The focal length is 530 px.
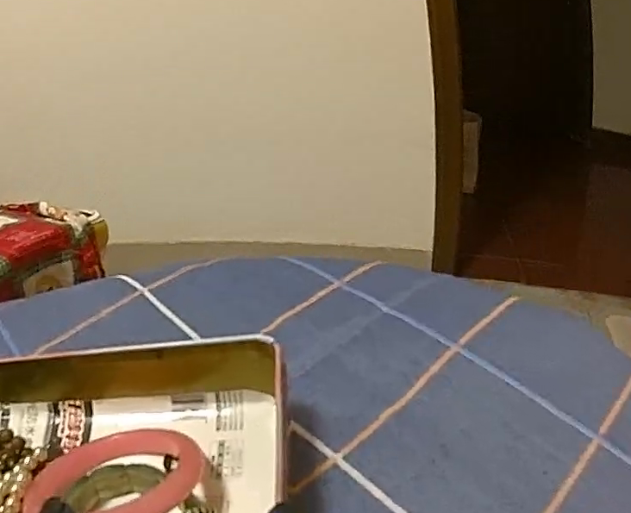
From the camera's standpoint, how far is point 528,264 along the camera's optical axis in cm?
162.5

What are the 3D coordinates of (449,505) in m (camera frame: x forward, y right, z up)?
(0.194, 0.060, -0.095)

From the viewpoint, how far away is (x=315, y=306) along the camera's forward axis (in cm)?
31.2

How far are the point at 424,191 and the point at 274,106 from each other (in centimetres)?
43.6

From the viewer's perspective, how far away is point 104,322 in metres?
0.308

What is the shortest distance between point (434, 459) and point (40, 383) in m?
0.191

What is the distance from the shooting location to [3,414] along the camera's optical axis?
23.3 centimetres

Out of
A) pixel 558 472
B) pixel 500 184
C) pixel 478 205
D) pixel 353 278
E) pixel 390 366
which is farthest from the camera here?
pixel 500 184

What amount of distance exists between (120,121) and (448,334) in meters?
1.291

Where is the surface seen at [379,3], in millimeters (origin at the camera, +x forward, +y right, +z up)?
(1155, 188, 603)

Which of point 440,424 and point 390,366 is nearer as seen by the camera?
point 440,424

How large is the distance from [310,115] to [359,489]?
1192 millimetres

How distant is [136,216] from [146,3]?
0.634m

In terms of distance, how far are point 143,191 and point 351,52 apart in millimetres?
703

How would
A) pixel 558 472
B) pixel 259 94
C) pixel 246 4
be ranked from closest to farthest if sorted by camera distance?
pixel 558 472 < pixel 246 4 < pixel 259 94

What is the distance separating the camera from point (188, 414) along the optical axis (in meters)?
0.237

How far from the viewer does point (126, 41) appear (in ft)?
4.070

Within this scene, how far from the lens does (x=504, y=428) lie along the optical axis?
0.737 feet

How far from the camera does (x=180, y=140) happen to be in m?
1.372

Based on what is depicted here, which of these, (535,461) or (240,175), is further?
(240,175)

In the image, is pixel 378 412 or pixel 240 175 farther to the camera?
pixel 240 175

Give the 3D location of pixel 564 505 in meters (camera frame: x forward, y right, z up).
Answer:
(0.187, 0.111, -0.092)

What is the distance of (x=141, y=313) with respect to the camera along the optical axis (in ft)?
1.032
